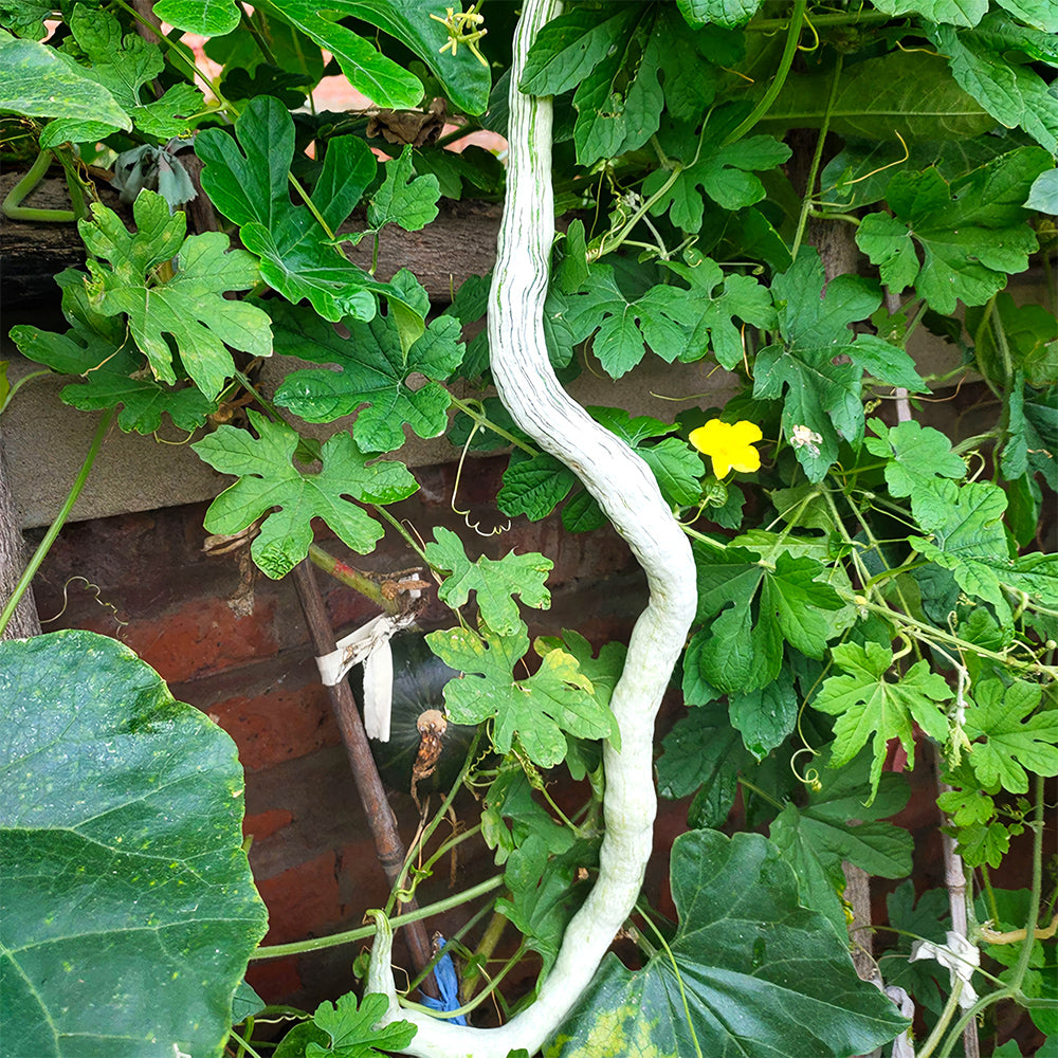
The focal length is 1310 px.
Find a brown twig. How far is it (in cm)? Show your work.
Pixel: (363, 762)
Edge pixels: (299, 562), (433, 993)
Apparent size = √((433 − 299)² + (993 − 562)²) = 451 px
Real size ≈ 37.0 cm
Depth = focal length × real size ÷ apparent size = 1310 × 37.0 ÷ 451 = 107.5 cm
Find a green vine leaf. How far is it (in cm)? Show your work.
Pixel: (288, 221)
Edge pixels: (235, 124), (408, 338)
Apparent size = √((408 − 235)² + (338 − 124)²) = 275 px
Real size ≈ 18.7 cm
Depth = focal length × real size ÷ apparent size = 1310 × 18.7 ÷ 275 = 89.1 cm
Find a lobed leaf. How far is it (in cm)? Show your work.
Pixel: (295, 491)
Edge pixels: (192, 447), (414, 491)
Apparent size = √((414 − 192)² + (491 − 447)²) = 226 px
Real size ≈ 15.6 cm
Depth = focal length × real size ÷ apparent size = 1310 × 15.6 ÷ 226 = 90.4 cm
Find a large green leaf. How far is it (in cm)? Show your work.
Pixel: (817, 356)
Edge pixels: (817, 254), (819, 480)
Apparent size = √((819 − 817)² + (480 − 254)²) = 226 px
Real size ≈ 17.7 cm
Depth = focal length × real size ÷ apparent size = 1310 × 17.7 ÷ 226 = 102.6 cm
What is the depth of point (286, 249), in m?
0.90
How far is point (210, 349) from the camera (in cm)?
83.5
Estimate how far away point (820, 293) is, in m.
1.04
